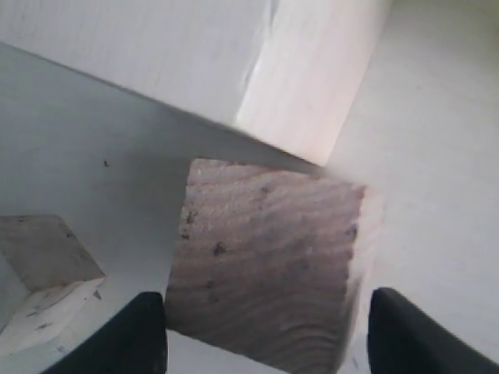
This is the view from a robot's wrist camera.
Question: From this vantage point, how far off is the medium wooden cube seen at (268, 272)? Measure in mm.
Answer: 113 mm

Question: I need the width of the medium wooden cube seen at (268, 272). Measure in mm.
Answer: 50 mm

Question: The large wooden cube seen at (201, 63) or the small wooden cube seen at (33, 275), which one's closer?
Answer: the large wooden cube

